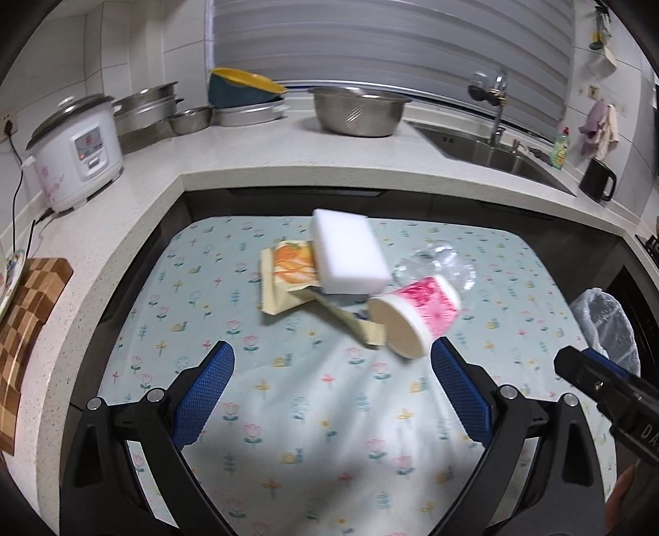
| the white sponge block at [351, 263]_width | 2.9 inches |
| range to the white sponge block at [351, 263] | 9.9 inches |
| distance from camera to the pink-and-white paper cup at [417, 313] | 8.8 inches |
